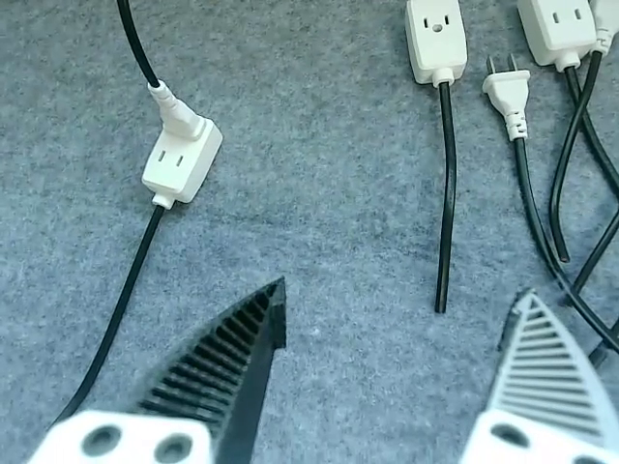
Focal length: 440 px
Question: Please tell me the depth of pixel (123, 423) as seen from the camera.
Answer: 7.6 centimeters

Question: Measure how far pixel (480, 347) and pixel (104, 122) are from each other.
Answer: 26.0 centimeters

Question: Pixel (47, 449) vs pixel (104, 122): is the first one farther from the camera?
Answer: no

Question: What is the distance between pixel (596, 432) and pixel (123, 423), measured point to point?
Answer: 8.2 centimeters

